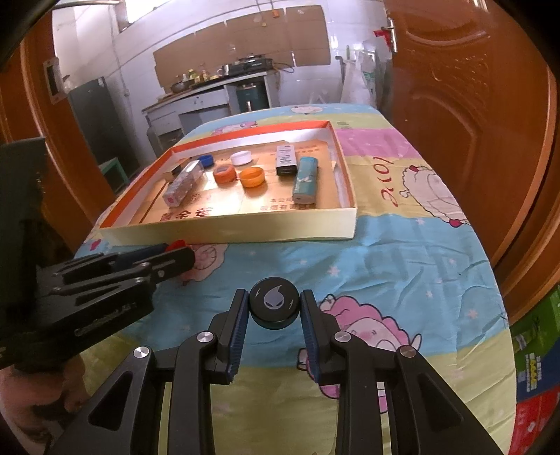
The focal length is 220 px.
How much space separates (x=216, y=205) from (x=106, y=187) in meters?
0.282

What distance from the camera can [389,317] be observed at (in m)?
0.122

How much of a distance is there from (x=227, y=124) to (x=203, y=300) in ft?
1.700

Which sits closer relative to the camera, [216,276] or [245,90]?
[216,276]

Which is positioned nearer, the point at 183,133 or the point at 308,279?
the point at 308,279

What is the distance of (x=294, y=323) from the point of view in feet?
0.437

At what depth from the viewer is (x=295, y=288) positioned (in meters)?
0.120

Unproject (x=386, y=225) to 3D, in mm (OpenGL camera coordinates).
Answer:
(99, 12, -176)

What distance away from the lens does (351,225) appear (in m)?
0.162

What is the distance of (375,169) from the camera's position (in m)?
0.242

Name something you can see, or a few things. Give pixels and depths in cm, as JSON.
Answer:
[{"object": "pale drop emblem", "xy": [273, 300], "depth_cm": 11.6}]

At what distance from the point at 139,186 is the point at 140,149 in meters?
2.809

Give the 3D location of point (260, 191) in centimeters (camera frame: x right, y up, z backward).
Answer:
(-1.8, 5.5, -24.0)

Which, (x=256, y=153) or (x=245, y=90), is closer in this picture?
(x=256, y=153)

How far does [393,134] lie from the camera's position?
0.320 m

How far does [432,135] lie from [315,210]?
2.321 ft

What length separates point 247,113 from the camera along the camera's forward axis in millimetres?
574

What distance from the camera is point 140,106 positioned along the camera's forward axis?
1.882 m
